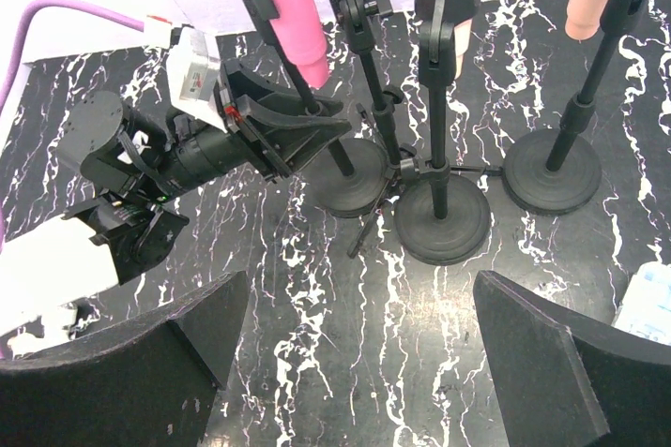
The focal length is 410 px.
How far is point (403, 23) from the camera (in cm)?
60.4
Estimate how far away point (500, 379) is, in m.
0.121
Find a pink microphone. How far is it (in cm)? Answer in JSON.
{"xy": [296, 27], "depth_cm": 24.9}
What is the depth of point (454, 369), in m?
0.446
